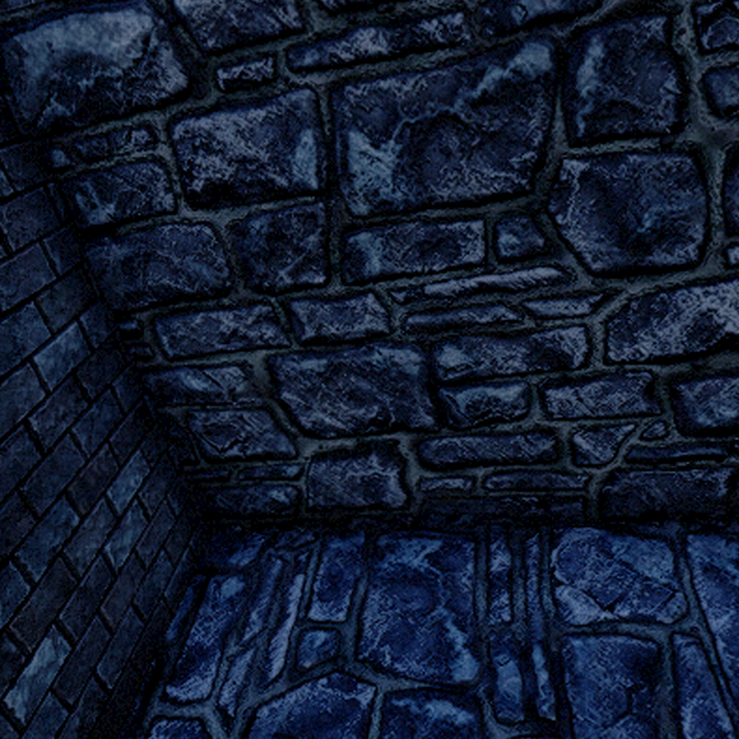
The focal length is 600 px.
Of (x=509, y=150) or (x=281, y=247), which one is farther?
(x=281, y=247)

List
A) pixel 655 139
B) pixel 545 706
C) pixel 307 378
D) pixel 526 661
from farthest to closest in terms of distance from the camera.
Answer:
pixel 307 378 > pixel 526 661 > pixel 545 706 > pixel 655 139

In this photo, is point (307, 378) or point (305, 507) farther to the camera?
point (305, 507)

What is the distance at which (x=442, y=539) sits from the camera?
3412 millimetres

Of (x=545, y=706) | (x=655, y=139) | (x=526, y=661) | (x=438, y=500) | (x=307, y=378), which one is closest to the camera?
(x=655, y=139)

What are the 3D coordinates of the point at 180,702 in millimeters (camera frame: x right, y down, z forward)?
(-922, 1620, 2810)

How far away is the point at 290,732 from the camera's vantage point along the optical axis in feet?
8.50

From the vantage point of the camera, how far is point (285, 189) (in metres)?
2.59

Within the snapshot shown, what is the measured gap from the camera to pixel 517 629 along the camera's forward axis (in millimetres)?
2834

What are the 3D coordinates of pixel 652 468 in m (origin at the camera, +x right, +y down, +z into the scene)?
(1.44, 0.51, 3.08)

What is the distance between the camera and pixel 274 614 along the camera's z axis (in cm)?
316

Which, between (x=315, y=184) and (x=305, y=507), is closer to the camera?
(x=315, y=184)

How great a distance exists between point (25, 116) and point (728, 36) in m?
2.73

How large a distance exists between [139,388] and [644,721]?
9.23 ft

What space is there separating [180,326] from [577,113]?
79.4 inches

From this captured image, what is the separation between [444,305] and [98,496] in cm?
185

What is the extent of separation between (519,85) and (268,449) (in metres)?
2.18

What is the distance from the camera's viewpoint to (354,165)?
2504mm

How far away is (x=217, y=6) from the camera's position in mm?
2275

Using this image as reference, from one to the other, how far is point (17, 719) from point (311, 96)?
2.65 meters

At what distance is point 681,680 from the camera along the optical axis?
8.20 ft

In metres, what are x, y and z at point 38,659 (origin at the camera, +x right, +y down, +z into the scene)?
(-1.33, 1.17, 2.32)

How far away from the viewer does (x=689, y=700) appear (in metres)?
2.42
